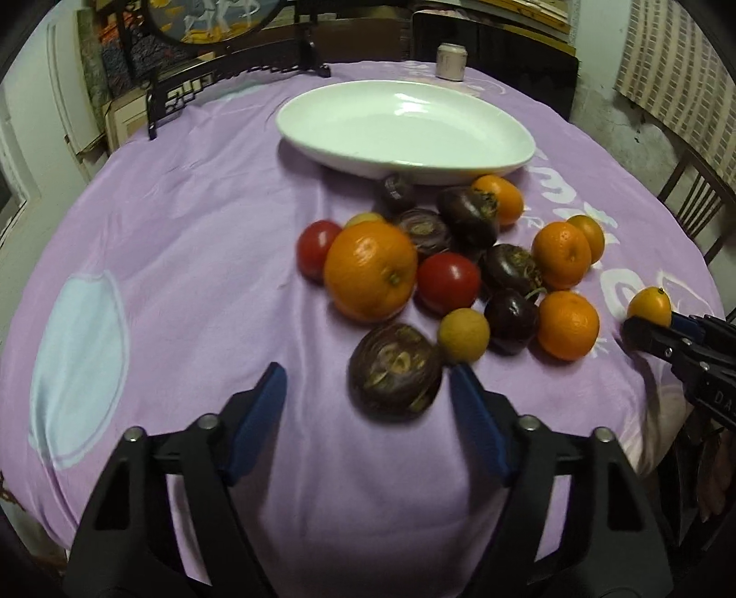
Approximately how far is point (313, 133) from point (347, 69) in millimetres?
437

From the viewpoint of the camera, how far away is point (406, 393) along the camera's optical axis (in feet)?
0.322

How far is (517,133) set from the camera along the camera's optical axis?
0.234 meters

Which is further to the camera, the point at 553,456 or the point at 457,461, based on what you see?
the point at 457,461

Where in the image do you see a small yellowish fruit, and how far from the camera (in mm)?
(463, 335), 113 mm

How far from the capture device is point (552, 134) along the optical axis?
0.307 m

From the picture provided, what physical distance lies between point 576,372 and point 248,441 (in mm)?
152

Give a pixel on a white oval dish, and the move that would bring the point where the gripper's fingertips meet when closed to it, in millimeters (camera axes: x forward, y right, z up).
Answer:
(405, 134), offset (121, 38, 194)

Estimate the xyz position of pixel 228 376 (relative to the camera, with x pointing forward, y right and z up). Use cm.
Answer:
(11.5, -6.5, -3.9)

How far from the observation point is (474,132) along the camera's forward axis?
0.873 ft

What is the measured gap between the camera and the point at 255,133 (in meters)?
0.267

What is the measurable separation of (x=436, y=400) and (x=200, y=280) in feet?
0.469

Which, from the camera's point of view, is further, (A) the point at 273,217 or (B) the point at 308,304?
(A) the point at 273,217

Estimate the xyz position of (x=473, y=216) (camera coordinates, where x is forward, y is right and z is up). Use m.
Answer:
(0.141, 0.056, 0.040)

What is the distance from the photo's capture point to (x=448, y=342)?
0.114 meters

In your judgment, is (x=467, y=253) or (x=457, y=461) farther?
(x=467, y=253)

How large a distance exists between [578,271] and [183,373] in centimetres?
21.9

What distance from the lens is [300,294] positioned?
0.468ft

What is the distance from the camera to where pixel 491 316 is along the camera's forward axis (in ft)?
0.393
